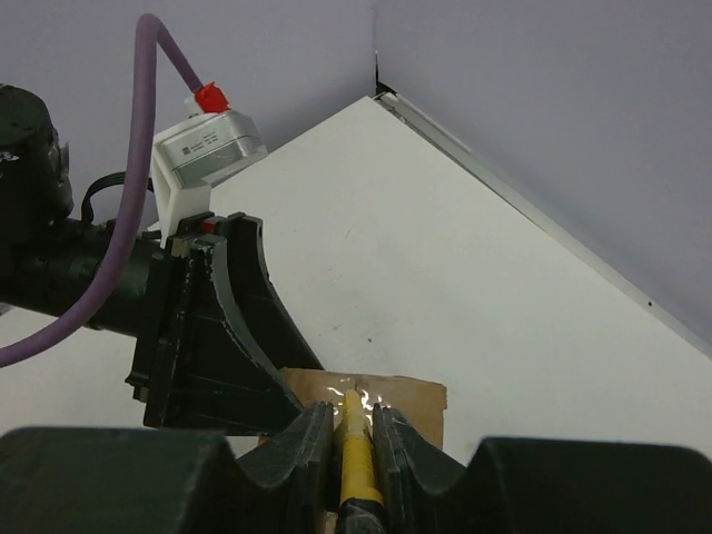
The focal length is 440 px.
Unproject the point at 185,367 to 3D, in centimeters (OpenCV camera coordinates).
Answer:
(-8.6, 5.2, 22.3)

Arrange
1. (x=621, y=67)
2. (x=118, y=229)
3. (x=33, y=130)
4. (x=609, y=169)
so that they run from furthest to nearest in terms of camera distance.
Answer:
1. (x=609, y=169)
2. (x=621, y=67)
3. (x=33, y=130)
4. (x=118, y=229)

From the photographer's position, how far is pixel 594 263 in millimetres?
504

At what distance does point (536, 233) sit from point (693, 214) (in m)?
0.153

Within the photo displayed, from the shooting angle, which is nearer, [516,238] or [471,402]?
[471,402]

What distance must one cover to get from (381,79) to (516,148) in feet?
0.947

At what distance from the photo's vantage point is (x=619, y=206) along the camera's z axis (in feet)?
1.627

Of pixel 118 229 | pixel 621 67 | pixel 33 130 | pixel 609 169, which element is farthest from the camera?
pixel 609 169

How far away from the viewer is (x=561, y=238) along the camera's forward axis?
526 mm

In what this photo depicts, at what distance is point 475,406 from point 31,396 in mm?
494

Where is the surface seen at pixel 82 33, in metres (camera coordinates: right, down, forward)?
(-0.276, -0.236, 0.441)

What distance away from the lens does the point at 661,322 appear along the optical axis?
0.460 metres

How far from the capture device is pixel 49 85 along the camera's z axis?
0.453m

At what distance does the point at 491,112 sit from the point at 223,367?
50.1cm

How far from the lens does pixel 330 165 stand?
24.34 inches

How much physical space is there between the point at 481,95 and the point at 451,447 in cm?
43.3

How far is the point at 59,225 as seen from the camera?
228 millimetres

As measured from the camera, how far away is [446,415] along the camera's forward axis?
43.8 centimetres

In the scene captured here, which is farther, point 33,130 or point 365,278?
point 365,278

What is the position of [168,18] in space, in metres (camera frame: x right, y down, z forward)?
(-0.206, -0.275, 0.482)

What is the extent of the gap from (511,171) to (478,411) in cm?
31.8

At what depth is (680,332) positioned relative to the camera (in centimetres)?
45.6
